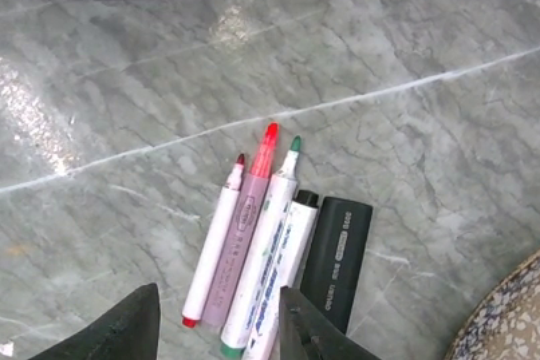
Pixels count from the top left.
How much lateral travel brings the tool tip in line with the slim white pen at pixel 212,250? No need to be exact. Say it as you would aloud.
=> Six millimetres left
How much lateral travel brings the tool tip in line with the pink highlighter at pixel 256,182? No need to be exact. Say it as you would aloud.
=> Fifteen millimetres right
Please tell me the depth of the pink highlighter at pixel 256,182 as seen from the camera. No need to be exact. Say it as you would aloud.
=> Two hundred forty-seven millimetres
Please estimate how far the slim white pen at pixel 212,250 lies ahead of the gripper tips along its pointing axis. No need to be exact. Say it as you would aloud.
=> Seventy-four millimetres
